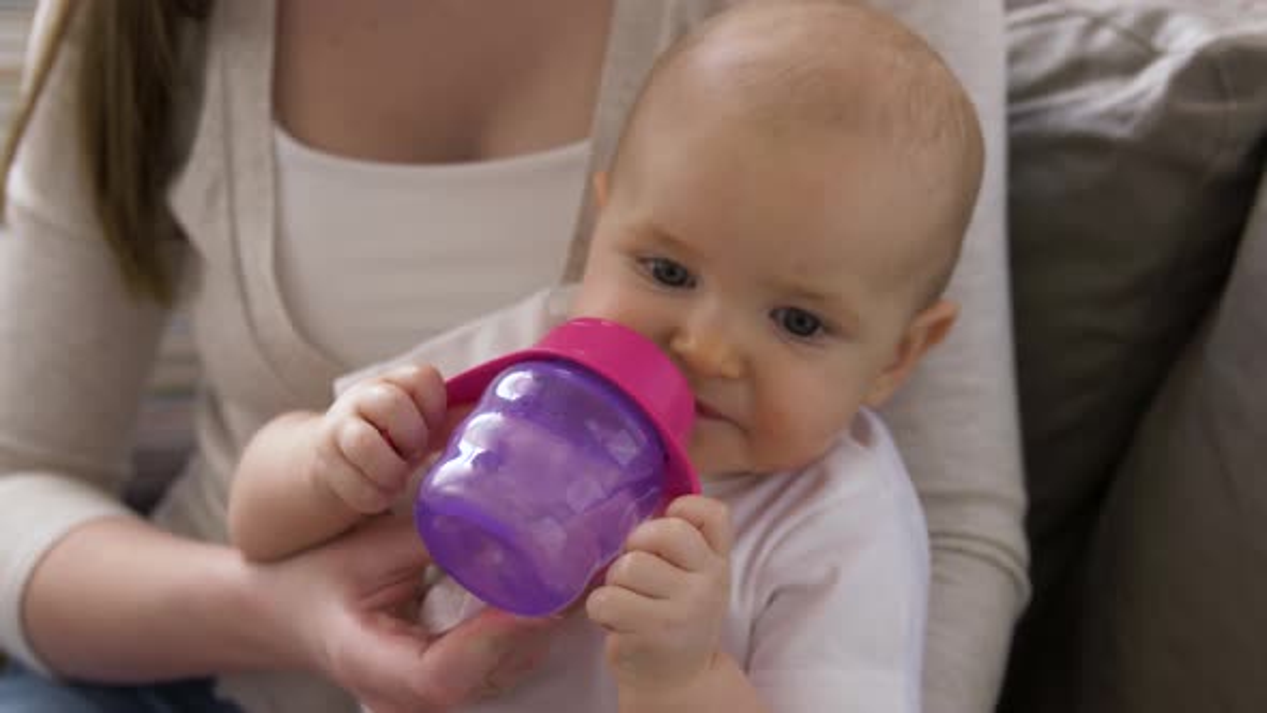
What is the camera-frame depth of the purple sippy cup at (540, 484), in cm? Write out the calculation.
Opposite edges: (562, 322), (562, 612)
Real size across the line of sight ≈ 8.2 cm
Size in the image = 612 - 322 = 290 px
Focal length ≈ 2690 px
Distance from the camera = focal length × real size / size in the image = 2690 × 8.2 / 290 = 76.1 cm
